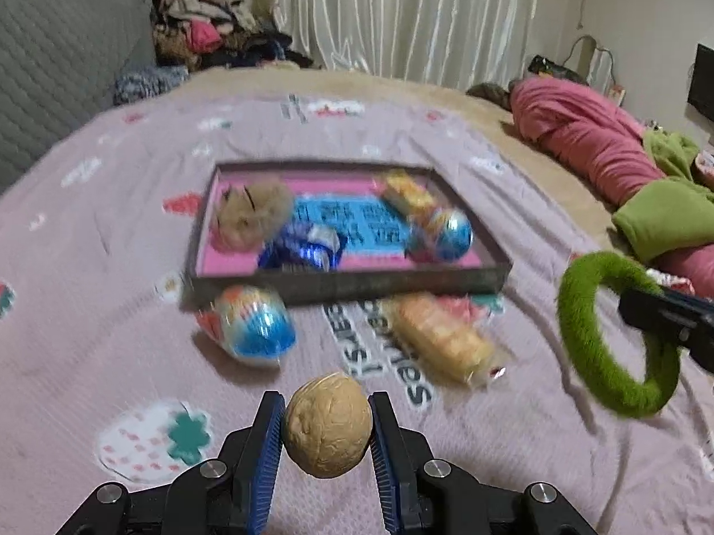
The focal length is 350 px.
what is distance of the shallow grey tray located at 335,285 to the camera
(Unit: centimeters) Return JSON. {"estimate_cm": 29.6}
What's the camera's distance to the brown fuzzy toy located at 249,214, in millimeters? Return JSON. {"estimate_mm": 331}
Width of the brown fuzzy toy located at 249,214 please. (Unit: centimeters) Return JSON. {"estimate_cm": 7.9}
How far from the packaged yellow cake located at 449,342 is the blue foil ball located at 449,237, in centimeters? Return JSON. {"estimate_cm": 12.6}
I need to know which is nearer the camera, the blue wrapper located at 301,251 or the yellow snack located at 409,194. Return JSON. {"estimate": "blue wrapper"}
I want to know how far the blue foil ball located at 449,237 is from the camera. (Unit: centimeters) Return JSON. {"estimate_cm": 31.8}
